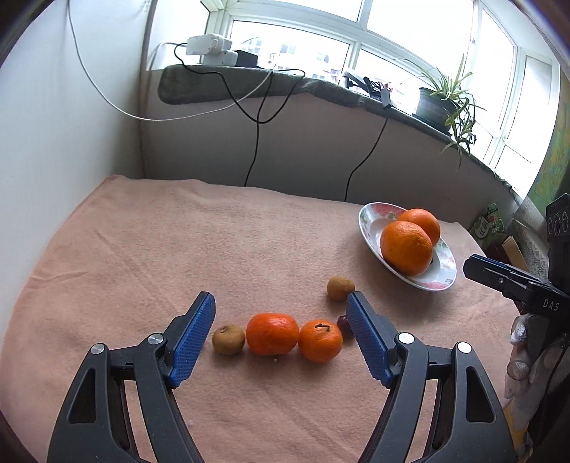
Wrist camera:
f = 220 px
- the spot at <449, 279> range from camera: 23.5 cm
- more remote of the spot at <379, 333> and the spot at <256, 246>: the spot at <256, 246>
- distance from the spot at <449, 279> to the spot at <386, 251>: 11.7 cm
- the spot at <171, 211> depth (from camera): 26.6 cm
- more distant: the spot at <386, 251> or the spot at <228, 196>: the spot at <228, 196>
